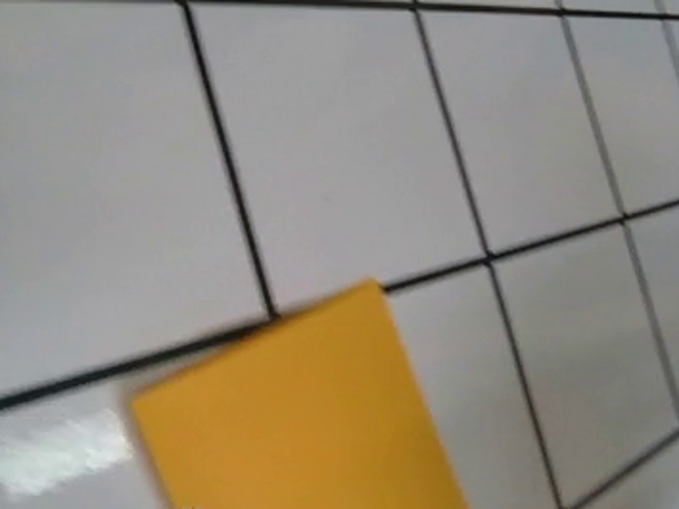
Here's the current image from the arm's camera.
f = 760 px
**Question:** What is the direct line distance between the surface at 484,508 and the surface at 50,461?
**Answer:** The distance of the surface at 484,508 from the surface at 50,461 is about 147mm.

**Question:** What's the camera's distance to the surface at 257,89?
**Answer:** Seen from the camera, the surface at 257,89 lies at a depth of 235mm.

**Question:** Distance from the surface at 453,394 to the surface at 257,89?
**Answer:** The surface at 453,394 lies at a distance from the surface at 257,89 of about 120mm.

